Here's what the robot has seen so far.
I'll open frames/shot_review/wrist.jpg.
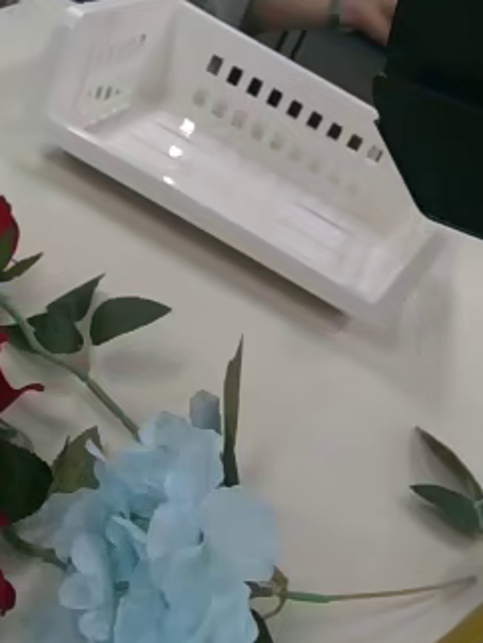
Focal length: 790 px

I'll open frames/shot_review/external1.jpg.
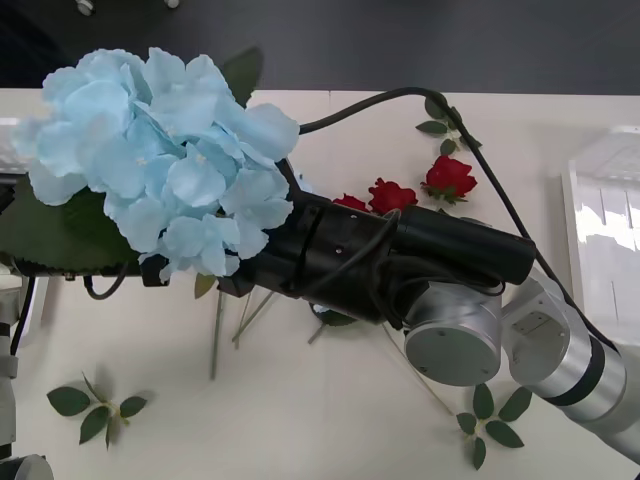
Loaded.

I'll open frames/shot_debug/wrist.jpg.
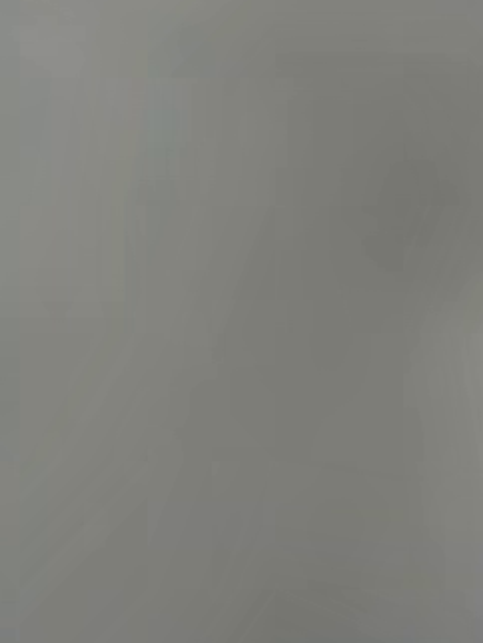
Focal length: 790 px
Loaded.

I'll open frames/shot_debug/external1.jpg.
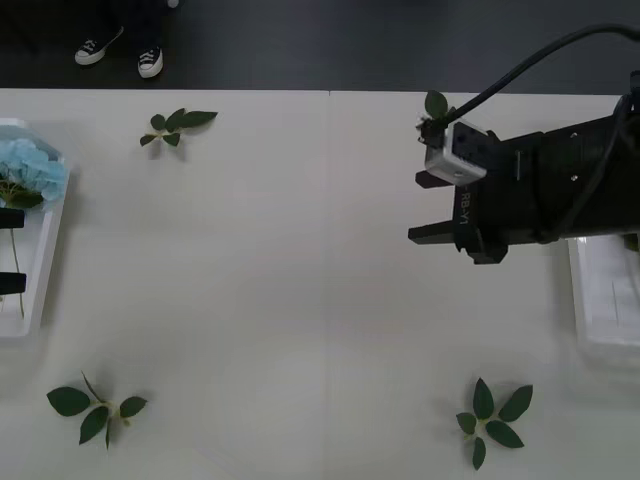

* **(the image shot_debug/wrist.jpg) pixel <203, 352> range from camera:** 42.1 centimeters.
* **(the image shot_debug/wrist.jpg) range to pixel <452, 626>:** 39.0 centimeters.
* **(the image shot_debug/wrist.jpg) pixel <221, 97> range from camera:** 52.0 centimeters.
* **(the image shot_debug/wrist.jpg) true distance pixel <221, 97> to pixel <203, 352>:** 19.3 centimeters.
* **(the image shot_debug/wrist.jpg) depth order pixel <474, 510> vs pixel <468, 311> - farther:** Pixel <468, 311>.
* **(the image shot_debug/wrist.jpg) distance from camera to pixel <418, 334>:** 47.5 centimeters.
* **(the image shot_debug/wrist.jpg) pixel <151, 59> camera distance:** 51.6 centimeters.
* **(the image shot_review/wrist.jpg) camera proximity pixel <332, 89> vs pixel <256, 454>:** Pixel <256, 454>.
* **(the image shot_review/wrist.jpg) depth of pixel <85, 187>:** 67.3 centimeters.
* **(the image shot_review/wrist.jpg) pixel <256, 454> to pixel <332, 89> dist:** 47.6 centimeters.
